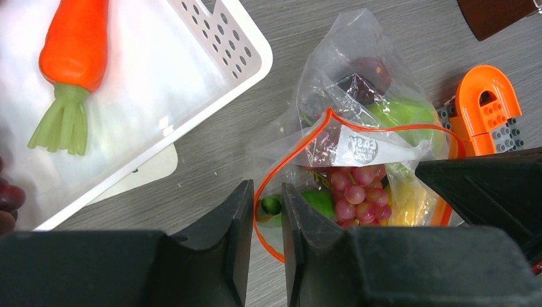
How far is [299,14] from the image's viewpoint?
11.88 inches

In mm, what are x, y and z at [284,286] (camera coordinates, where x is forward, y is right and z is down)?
(279, 13, 134)

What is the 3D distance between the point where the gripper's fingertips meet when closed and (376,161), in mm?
100

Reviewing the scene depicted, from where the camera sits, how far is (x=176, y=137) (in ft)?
0.577

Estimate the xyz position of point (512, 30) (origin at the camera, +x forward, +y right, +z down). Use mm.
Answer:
(400, 354, -181)

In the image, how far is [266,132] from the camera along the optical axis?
11.12 inches

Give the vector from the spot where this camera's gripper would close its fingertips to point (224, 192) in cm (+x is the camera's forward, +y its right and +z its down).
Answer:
(11.8, -4.2, 1.8)

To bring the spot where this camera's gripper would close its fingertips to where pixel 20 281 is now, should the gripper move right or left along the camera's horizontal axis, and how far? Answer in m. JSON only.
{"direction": "left", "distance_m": 0.025}

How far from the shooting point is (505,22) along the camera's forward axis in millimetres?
345

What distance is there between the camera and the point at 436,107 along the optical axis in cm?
35.1

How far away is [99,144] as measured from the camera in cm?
23.6

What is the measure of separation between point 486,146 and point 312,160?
269 millimetres

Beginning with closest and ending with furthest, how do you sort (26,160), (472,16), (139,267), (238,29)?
(139,267)
(238,29)
(26,160)
(472,16)

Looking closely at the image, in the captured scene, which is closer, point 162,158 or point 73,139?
point 73,139

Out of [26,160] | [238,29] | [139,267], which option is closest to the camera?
[139,267]

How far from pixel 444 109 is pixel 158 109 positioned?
0.332 metres

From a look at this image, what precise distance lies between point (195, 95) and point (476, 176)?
0.767 ft

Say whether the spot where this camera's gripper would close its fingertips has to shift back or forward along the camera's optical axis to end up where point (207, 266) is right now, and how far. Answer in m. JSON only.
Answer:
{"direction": "back", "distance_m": 0.102}

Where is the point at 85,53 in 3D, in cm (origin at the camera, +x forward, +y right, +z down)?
(20.6, -14.0, -7.6)

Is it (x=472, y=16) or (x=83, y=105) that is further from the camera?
(x=472, y=16)

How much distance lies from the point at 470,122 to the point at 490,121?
0.076ft

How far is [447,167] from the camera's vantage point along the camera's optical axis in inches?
7.75

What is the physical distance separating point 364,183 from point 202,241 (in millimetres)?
194

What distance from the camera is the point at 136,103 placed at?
246 millimetres

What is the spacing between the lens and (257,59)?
0.201 metres

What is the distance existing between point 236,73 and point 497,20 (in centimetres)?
35.1

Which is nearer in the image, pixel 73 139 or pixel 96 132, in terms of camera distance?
pixel 73 139
